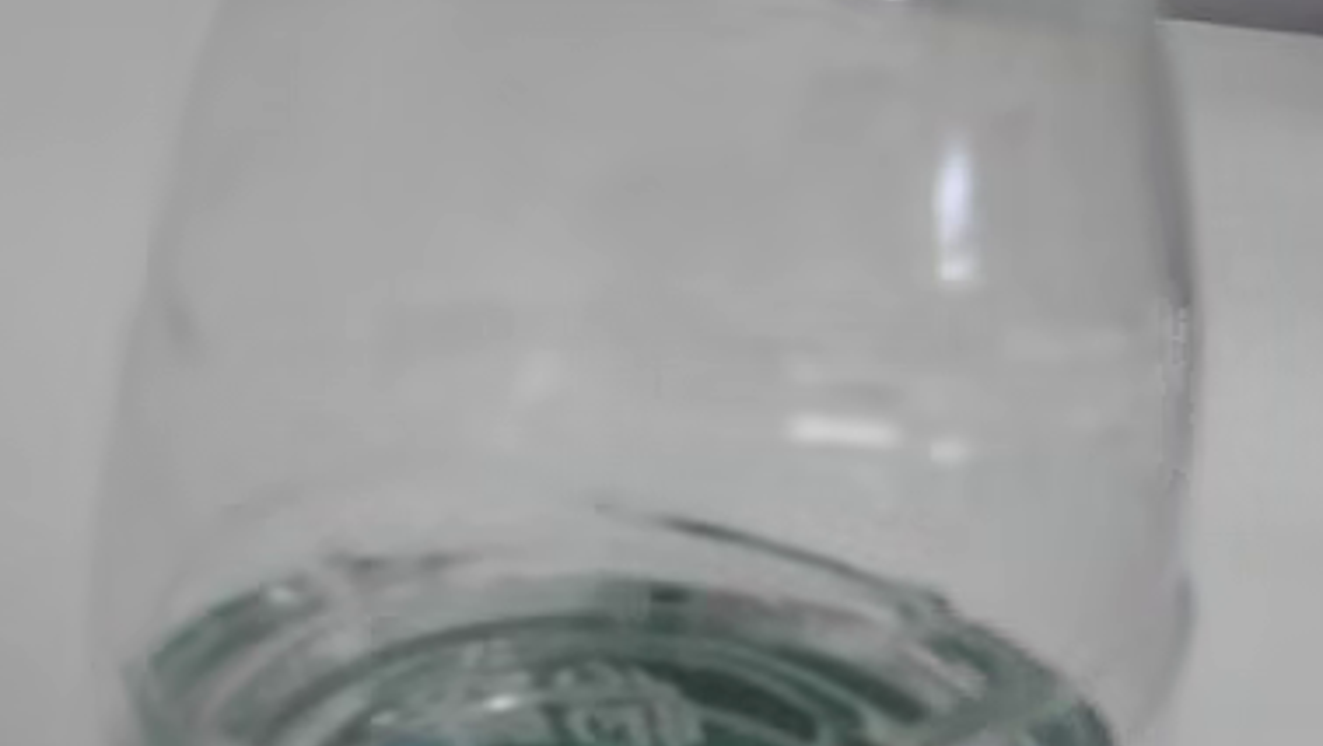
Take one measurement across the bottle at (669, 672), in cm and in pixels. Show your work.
Real size ≈ 16.6 cm
Endpoints: (106, 672), (1170, 672)
Size in pixels = 1170 − 106 = 1064 px
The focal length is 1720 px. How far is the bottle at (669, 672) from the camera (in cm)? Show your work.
Distance from the camera = focal length × real size ÷ size in pixels = 1720 × 16.6 ÷ 1064 = 26.8 cm
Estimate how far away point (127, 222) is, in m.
0.386
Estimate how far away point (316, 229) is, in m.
0.394
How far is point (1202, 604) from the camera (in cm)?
30.2
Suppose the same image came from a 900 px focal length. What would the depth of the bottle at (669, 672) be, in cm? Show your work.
Distance from the camera = focal length × real size ÷ size in pixels = 900 × 16.6 ÷ 1064 = 14.0 cm
